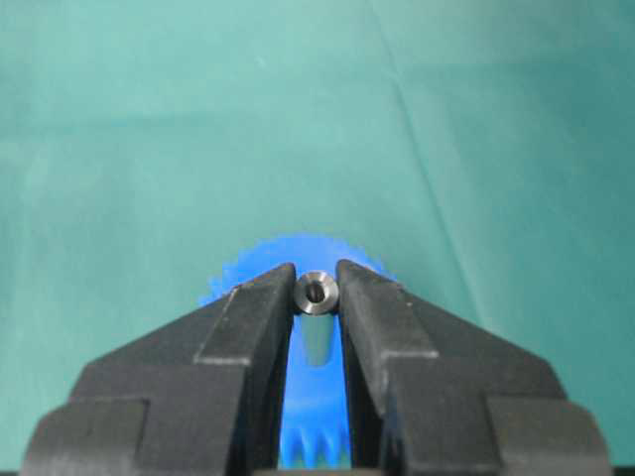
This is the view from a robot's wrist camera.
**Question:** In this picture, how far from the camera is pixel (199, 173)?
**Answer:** approximately 33 centimeters

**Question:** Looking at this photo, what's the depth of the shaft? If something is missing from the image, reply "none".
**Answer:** approximately 16 centimeters

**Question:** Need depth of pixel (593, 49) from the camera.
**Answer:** approximately 35 centimeters

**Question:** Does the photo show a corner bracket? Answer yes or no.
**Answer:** no

